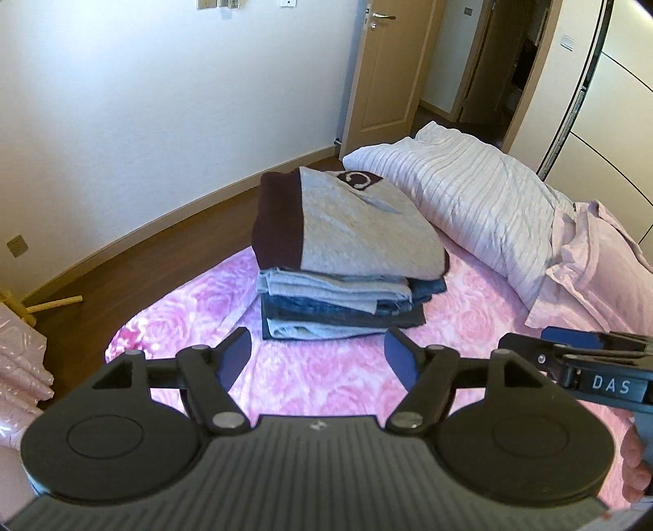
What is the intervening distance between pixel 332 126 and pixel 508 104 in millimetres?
3484

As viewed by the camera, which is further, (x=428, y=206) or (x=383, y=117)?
(x=383, y=117)

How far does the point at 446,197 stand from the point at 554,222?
429mm

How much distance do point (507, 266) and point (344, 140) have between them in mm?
1518

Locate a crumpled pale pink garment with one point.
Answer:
(592, 262)

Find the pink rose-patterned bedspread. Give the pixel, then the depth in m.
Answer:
(327, 380), 0.531 m

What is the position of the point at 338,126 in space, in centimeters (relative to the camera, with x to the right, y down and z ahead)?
(11.2, -88.8, 185.9)

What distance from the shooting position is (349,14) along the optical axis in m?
1.240

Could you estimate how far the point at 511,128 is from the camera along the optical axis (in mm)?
1735

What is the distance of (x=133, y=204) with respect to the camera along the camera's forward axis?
1204 millimetres

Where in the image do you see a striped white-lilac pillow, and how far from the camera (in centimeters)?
[482, 204], 75.2 centimeters

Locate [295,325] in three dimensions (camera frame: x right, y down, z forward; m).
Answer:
(-0.045, 0.109, 0.525)

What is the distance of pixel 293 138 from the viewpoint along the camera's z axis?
5.427 feet

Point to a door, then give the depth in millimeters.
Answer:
[388,74], 1782 millimeters

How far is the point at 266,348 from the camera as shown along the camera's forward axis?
21.59 inches

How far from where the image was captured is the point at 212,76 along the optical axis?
105.9 centimetres

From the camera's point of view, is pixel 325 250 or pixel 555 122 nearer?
pixel 325 250

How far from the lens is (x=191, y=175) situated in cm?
134.0

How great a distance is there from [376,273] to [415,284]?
0.287 feet

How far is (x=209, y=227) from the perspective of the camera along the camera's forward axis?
58.12 inches

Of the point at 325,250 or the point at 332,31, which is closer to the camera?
the point at 325,250
